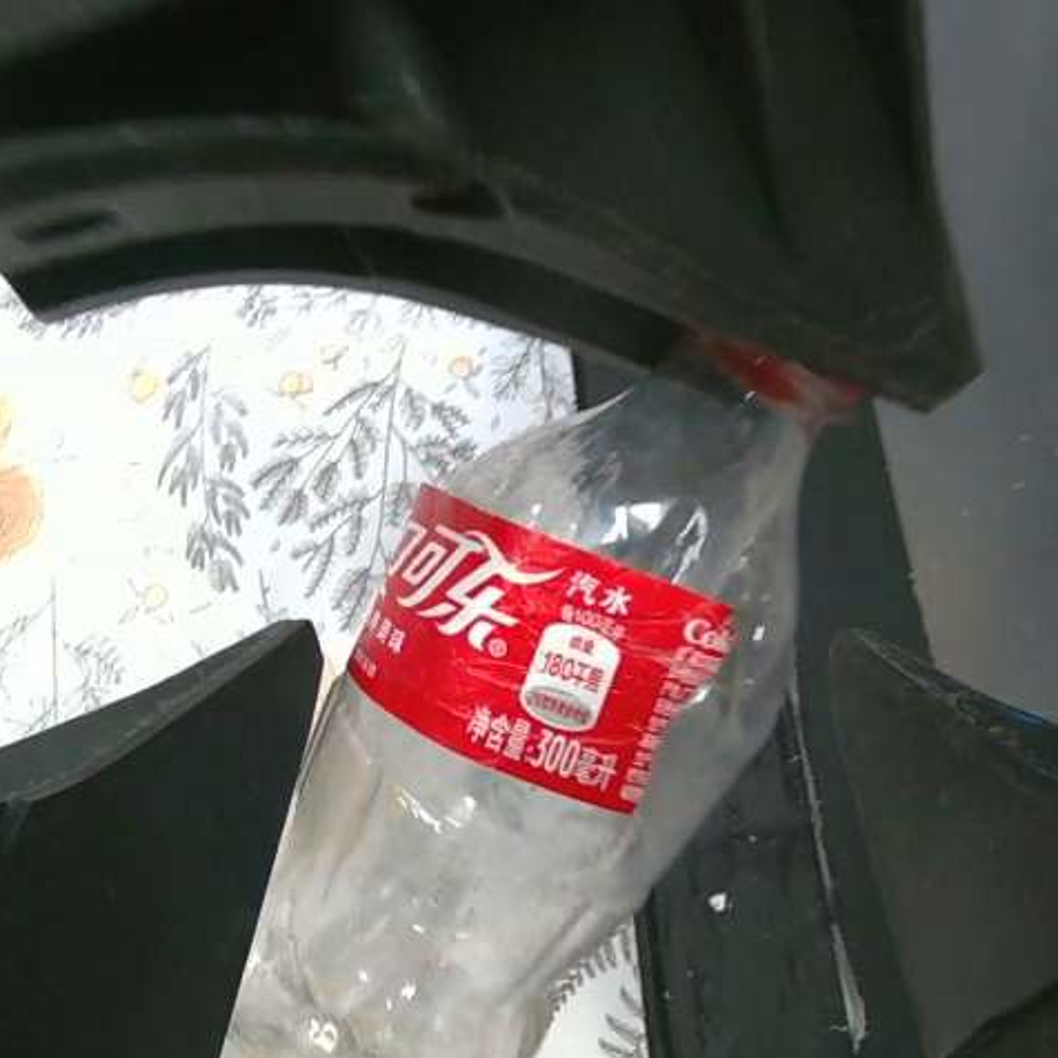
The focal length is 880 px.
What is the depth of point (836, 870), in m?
0.307
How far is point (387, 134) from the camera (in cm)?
7.0
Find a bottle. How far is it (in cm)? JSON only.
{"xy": [576, 654], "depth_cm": 10.9}
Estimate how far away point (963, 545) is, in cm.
34.2
